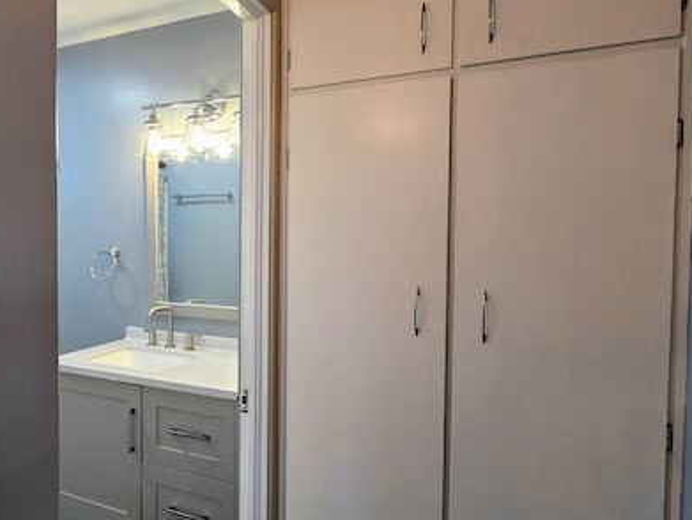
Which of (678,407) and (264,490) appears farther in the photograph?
(264,490)

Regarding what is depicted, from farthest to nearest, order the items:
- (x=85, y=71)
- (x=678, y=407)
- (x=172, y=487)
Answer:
(x=85, y=71) > (x=172, y=487) > (x=678, y=407)

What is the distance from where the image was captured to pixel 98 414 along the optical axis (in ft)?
6.00

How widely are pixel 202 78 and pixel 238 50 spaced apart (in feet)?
0.68

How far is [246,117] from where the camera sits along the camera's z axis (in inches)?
57.6

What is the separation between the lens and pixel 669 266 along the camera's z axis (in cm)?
121

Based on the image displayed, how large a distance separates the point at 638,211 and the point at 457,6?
68cm

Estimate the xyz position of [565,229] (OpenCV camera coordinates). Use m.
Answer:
(0.53, -0.08, 1.27)

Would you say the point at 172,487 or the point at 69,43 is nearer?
the point at 172,487

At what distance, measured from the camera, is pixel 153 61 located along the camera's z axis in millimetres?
2243

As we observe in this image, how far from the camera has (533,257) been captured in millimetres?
1291

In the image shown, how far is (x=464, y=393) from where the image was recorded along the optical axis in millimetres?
1349

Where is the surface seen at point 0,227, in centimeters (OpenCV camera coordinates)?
(-46, -4, 59)

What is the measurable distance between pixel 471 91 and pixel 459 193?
269 millimetres

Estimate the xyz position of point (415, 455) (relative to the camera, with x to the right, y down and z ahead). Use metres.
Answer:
(0.18, 0.54, 1.39)

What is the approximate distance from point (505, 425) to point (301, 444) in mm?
597

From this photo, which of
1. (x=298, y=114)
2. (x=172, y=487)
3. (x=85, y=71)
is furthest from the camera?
(x=85, y=71)

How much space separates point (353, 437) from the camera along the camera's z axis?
4.76 ft

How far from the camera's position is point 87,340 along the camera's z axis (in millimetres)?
2426

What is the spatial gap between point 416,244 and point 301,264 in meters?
0.35

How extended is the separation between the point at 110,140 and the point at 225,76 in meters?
0.71

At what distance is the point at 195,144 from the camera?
219 cm

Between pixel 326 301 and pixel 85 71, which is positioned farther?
pixel 85 71
